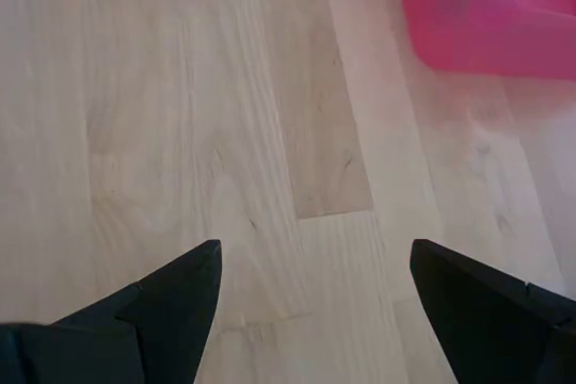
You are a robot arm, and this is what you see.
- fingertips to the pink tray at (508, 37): 180 millimetres
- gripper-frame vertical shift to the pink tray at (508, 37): up by 70 millimetres
